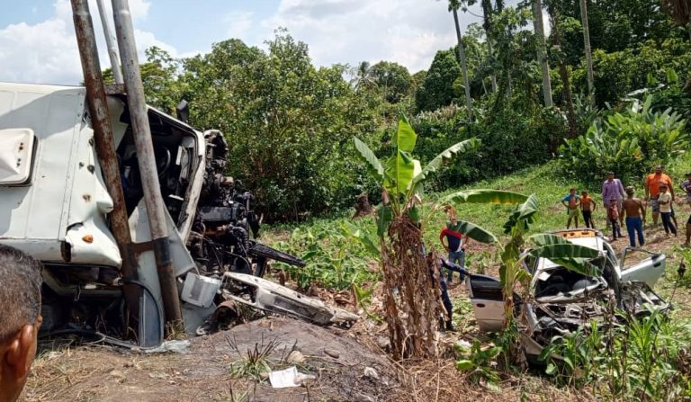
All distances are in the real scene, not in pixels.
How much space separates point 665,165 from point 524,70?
8.70 metres

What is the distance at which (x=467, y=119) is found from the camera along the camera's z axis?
97.9 ft

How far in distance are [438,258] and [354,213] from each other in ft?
40.6

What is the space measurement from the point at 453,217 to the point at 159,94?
499 inches

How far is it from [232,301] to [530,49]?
2169 centimetres

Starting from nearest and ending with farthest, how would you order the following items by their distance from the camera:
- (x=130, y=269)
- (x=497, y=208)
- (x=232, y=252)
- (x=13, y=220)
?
1. (x=13, y=220)
2. (x=130, y=269)
3. (x=232, y=252)
4. (x=497, y=208)

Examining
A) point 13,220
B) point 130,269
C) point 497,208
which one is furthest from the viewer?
point 497,208

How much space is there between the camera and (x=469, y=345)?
787cm

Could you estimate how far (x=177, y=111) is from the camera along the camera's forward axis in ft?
26.4

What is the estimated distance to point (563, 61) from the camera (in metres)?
23.6

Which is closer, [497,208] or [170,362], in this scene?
[170,362]

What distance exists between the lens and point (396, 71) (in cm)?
5906

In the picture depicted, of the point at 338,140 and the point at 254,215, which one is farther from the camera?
the point at 338,140

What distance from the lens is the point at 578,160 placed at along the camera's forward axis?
19797mm

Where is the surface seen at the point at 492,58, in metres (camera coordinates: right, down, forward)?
(6.67, -6.44, 26.38)

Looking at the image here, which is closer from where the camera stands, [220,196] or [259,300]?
[259,300]

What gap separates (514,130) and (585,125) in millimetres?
2956

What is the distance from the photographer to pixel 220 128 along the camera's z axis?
18125 millimetres

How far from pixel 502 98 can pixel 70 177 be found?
2319 cm

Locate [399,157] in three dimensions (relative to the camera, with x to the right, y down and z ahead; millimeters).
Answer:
(631, -501, 6750)

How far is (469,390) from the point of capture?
20.2ft

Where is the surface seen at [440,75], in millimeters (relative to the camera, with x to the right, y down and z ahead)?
(7199, -9553, 44125)

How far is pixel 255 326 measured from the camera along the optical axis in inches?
271
